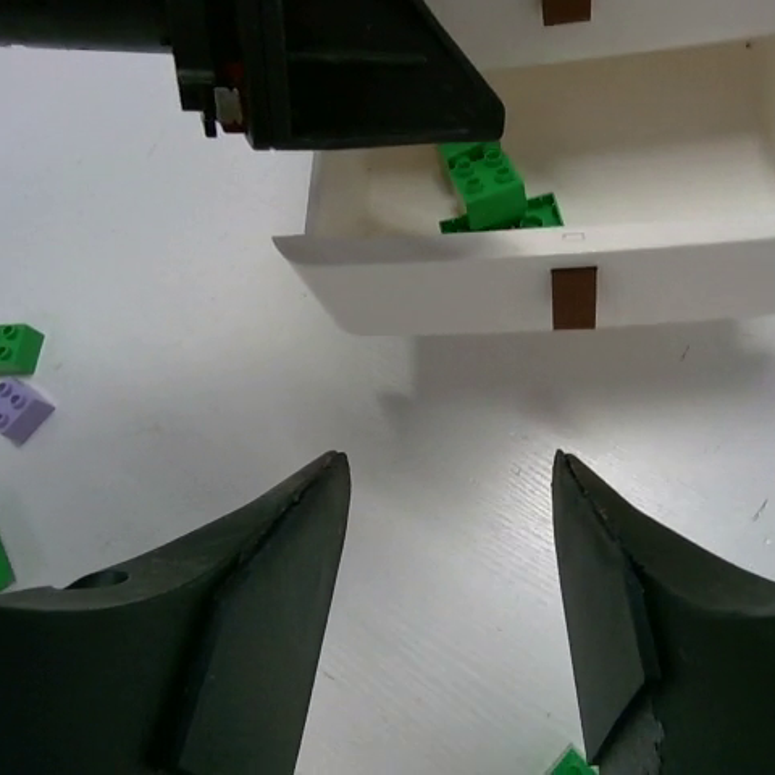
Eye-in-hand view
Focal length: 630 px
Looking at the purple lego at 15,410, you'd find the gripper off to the right in this shot.
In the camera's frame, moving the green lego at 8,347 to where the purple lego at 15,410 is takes 0.02 m right, 0.04 m down and 0.02 m back.
